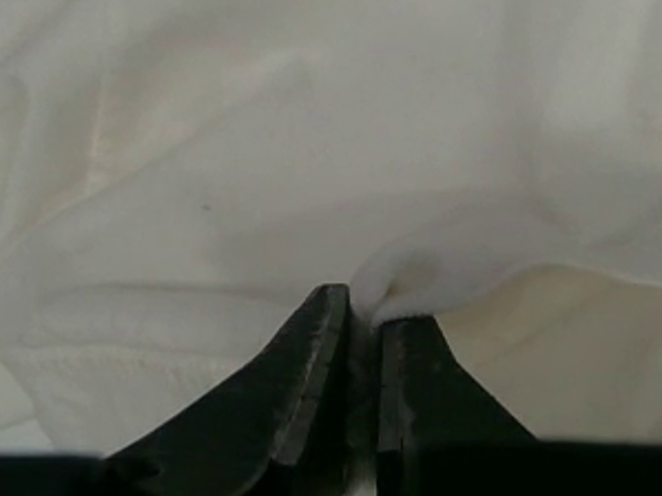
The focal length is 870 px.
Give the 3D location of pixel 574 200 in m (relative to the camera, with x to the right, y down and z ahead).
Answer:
(0.064, -0.012, 0.223)

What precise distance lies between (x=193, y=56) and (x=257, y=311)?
0.07m

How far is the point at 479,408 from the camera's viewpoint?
0.306ft

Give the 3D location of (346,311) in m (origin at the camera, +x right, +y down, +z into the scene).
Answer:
(0.003, 0.010, 0.134)

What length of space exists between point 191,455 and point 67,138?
17.6 centimetres

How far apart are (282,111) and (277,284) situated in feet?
0.15

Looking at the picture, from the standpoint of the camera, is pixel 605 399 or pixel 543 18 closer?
pixel 543 18

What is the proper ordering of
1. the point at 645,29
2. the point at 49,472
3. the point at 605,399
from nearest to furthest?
the point at 49,472, the point at 645,29, the point at 605,399

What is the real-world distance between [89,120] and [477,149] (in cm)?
10.4

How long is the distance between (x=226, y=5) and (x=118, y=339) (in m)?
0.09

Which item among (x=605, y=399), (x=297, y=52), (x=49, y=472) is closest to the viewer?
(x=49, y=472)

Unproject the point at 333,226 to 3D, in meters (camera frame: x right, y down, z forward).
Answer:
(0.001, -0.006, 0.233)

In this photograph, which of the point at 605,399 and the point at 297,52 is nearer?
the point at 297,52

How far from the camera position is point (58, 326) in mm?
238

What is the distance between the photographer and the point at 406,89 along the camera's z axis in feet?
0.75

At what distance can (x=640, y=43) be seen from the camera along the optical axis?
0.21m

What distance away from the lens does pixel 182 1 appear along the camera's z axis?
222 mm

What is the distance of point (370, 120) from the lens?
0.23m

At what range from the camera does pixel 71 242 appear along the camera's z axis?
240 millimetres

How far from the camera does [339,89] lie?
0.23 meters

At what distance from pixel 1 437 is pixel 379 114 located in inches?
6.34

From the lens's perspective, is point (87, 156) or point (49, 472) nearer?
point (49, 472)

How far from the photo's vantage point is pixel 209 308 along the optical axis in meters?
0.23
